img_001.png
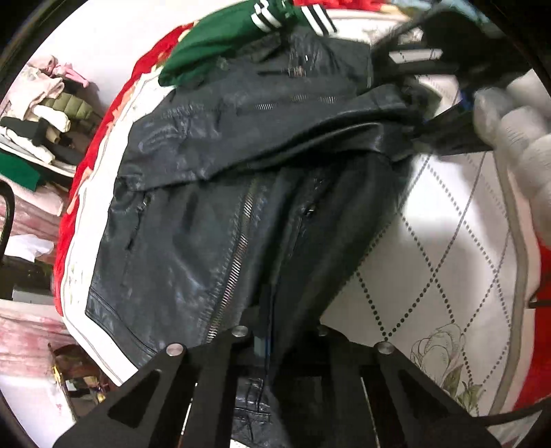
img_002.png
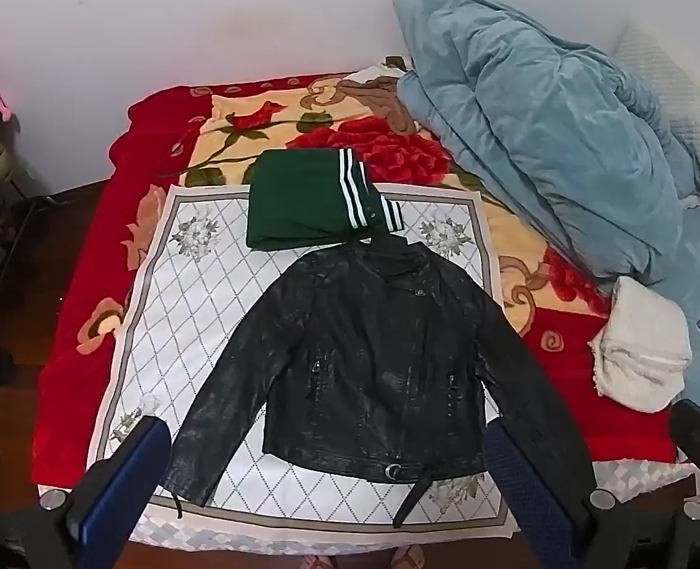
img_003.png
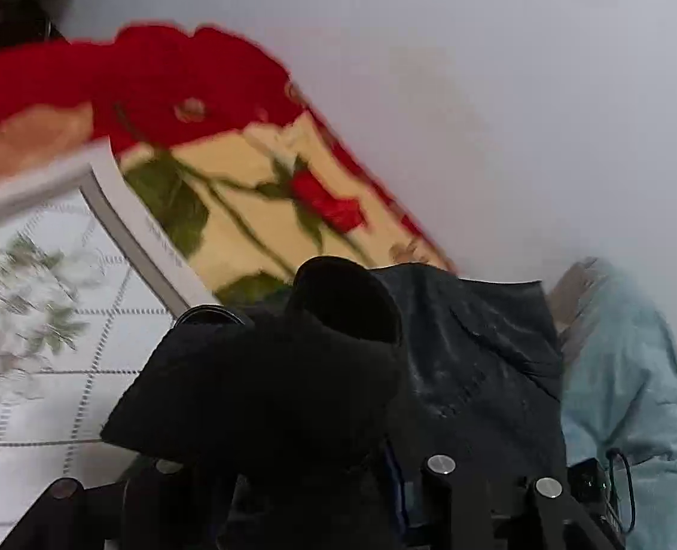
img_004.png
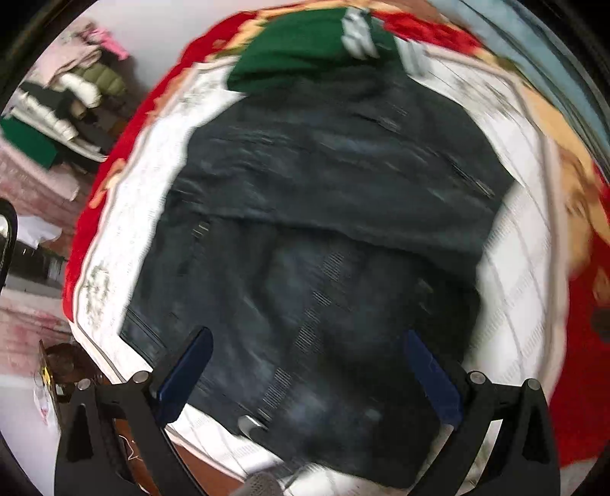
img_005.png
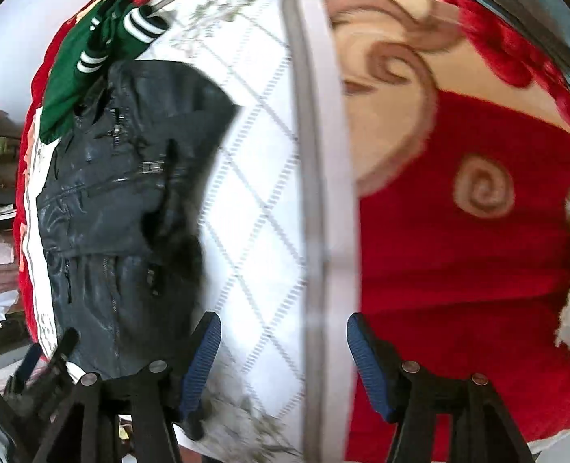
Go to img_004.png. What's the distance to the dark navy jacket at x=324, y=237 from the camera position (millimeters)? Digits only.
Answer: 228
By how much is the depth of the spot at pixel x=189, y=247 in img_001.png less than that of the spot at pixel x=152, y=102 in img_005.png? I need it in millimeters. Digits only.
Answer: 43
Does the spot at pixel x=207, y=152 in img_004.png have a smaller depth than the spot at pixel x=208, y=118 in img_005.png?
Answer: no
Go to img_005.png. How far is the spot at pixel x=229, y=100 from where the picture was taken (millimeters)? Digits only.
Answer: 213
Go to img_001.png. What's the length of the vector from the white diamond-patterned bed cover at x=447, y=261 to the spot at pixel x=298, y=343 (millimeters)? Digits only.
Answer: 130
